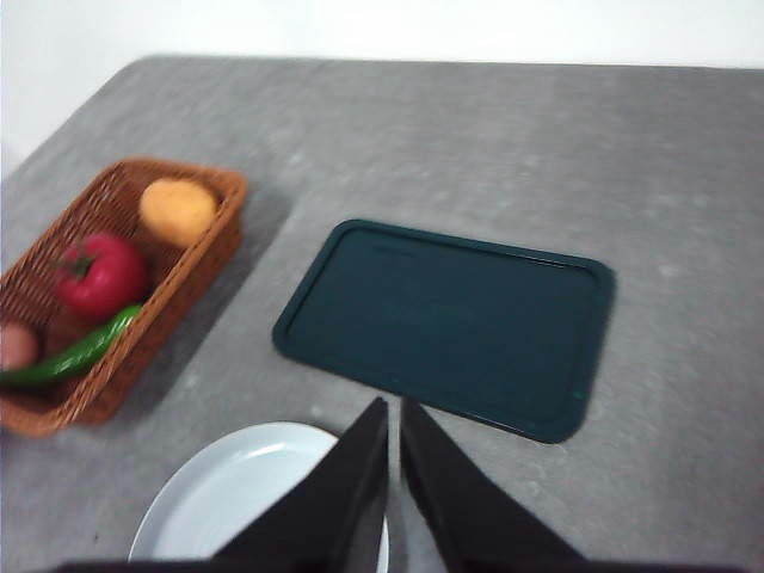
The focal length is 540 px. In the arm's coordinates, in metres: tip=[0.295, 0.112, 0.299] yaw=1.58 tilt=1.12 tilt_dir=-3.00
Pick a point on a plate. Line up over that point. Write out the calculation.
Plate: at (223, 488)
Spot straight below the gripper: below the image
Gap right in the image ~ -0.197 m
Gap up in the image ~ 0.095 m
Image right, in the arm's axes = (cos(yaw), sin(yaw)) = (cos(1.58), sin(1.58)) = (-0.009, 1.000)
Image up, in the arm's axes = (-sin(yaw), cos(yaw)) = (-1.000, -0.009)
Move = gap right * image right + gap up * image up = -0.197 * (-0.009, 1.000) + 0.095 * (-1.000, -0.009) = (-0.093, -0.198) m
Target = tip + move = (0.295, 0.112) + (-0.093, -0.198) = (0.202, -0.086) m
Distance to move = sqrt((-0.093)**2 + (-0.198)**2) = 0.219 m
Lined up before the move (within 0.02 m)? 0.219 >= 0.02, so no
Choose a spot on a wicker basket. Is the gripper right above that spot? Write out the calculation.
Wicker basket: at (88, 399)
Spot straight below the gripper: below the image
Gap right in the image ~ -0.292 m
Gap up in the image ~ 0.151 m
Image right, in the arm's axes = (cos(yaw), sin(yaw)) = (cos(1.58), sin(1.58)) = (-0.009, 1.000)
Image up, in the arm's axes = (-sin(yaw), cos(yaw)) = (-1.000, -0.009)
Move = gap right * image right + gap up * image up = -0.292 * (-0.009, 1.000) + 0.151 * (-1.000, -0.009) = (-0.148, -0.293) m
Target = tip + move = (0.295, 0.112) + (-0.148, -0.293) = (0.147, -0.181) m
Distance to move = sqrt((-0.148)**2 + (-0.293)**2) = 0.328 m
Lined up (within 0.02 m)? 0.328 >= 0.02, so no
